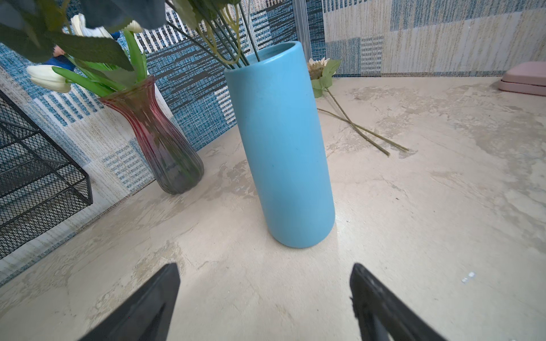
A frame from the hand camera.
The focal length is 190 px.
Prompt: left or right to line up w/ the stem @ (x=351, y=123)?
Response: Right

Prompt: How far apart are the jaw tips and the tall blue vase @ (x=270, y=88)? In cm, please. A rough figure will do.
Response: 12 cm

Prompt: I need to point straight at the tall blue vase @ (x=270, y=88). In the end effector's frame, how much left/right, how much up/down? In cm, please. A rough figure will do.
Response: 1 cm right and 7 cm up

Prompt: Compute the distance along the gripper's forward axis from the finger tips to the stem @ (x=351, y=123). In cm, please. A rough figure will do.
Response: 36 cm

